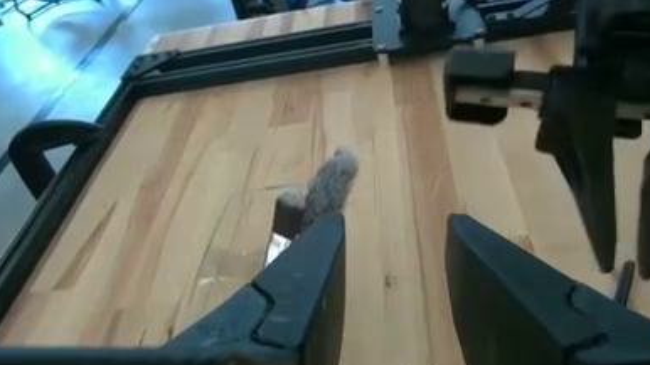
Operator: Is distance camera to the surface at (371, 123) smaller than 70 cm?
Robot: Yes.
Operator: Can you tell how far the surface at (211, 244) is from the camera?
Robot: 44.7 cm.
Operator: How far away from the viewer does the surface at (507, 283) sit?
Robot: 7.5 cm.
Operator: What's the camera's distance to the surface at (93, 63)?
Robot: 291.0 cm.
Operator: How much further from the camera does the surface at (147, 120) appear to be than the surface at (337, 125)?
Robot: 9.2 cm.
